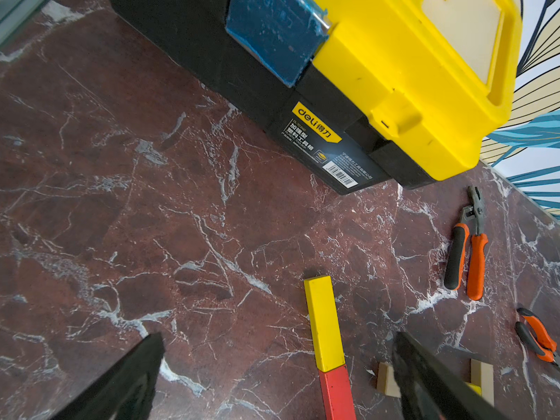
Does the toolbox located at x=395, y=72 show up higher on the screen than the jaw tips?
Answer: yes
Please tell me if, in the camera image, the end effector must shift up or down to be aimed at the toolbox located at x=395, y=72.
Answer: up
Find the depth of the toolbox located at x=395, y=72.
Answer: 15.6 cm
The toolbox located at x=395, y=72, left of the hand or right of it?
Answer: right
